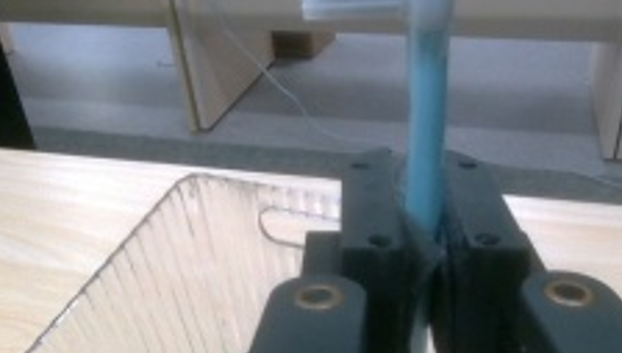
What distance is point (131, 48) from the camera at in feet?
around 8.4 ft
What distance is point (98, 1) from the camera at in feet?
around 5.7 ft
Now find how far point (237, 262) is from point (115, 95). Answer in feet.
around 6.8 ft
